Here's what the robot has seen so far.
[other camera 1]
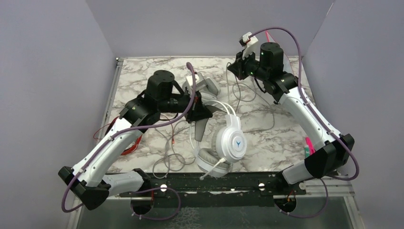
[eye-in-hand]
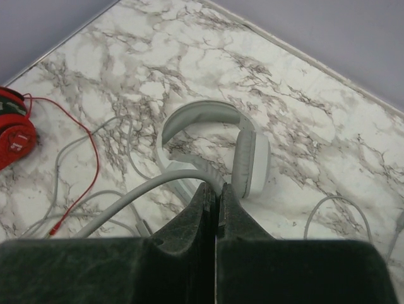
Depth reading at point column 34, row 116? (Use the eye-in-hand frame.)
601mm

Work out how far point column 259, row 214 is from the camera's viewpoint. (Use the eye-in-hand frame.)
450mm

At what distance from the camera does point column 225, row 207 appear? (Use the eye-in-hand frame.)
103mm

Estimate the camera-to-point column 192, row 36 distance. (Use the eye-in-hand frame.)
629mm

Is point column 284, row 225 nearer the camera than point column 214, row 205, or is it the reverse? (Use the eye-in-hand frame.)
point column 214, row 205

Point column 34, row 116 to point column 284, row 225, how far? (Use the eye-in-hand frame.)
543mm

